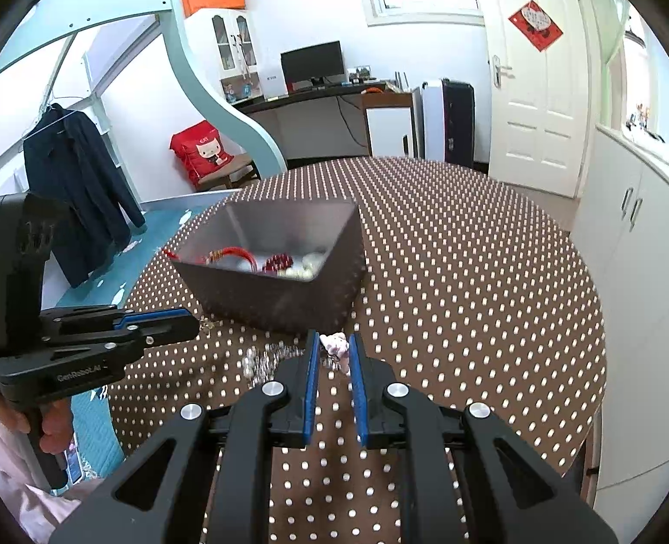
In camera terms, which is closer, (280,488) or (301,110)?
(280,488)

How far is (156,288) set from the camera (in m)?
0.288

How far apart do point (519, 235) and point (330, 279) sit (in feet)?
0.741

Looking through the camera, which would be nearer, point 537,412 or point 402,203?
point 537,412

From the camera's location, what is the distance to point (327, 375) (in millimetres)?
174

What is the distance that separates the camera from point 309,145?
2270 millimetres

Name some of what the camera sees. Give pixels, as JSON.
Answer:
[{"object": "red door hanging", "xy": [535, 20]}]

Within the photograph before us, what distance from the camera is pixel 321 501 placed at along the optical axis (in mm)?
109

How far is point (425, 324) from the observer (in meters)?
0.190

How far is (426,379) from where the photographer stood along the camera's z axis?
15.8 cm

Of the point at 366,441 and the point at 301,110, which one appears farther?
the point at 301,110

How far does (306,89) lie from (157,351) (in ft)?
6.894

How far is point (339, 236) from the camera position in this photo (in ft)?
0.569

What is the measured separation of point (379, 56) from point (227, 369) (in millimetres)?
2172

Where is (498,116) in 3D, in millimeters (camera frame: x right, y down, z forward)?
(1195, -1127, 1416)

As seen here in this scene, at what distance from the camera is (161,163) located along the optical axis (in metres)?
1.408

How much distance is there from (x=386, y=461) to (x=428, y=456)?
0.103m

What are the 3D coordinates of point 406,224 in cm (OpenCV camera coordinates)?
(8.1, -5.4, 28.8)
